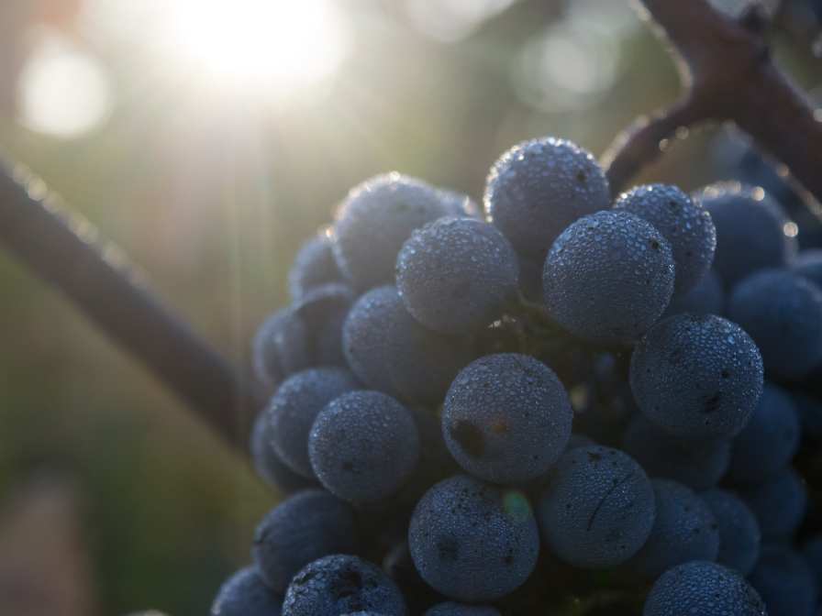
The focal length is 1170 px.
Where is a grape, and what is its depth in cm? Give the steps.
Pixel: (608, 277)
Edge pixels: (562, 326), (653, 228)
Apparent size = √((653 - 562)² + (326 - 228)²) = 134 px
True size ≈ 1.4 cm
Distance = focal length × true size / apparent size = 1170 × 1.4 / 134 = 12.2 cm
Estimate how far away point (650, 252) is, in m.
0.119
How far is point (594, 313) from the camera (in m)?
0.120
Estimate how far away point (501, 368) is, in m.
0.120
